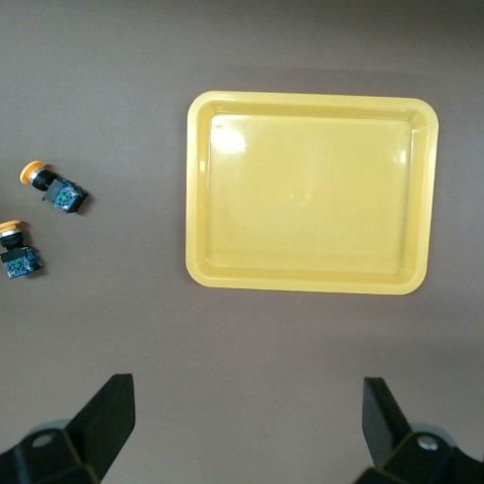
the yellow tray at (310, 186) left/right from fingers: 0.060 m to the right
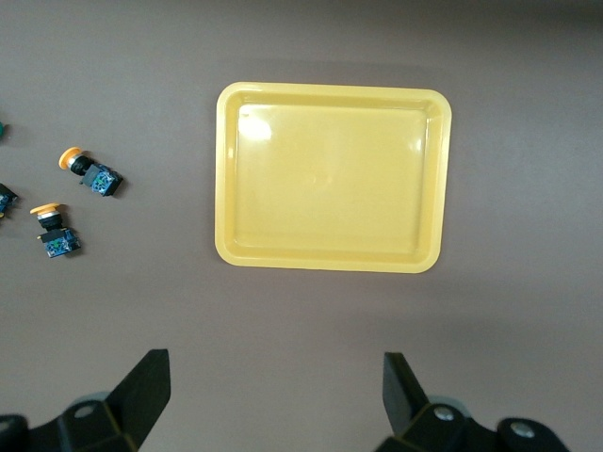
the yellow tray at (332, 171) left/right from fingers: 0.058 m to the right
